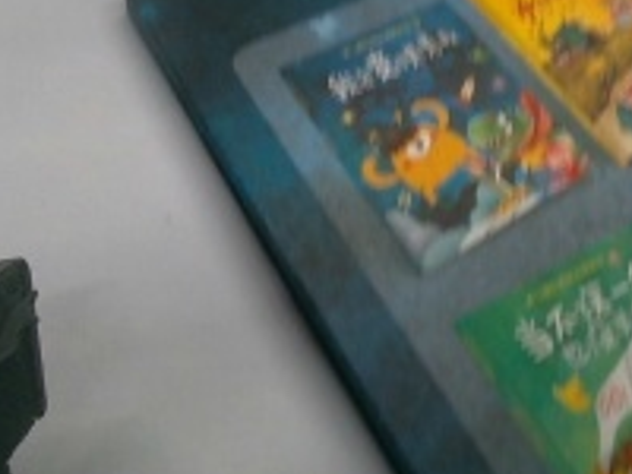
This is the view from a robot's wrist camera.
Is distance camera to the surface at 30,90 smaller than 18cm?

Yep

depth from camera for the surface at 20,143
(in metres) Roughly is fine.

The depth is 0.14m.

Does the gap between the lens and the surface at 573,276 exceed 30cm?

Nope

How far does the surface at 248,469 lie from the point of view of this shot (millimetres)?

Approximately 109mm.

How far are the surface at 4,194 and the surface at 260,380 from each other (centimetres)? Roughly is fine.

6cm or so.

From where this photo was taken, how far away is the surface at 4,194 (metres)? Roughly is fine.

I'd say 0.13m.

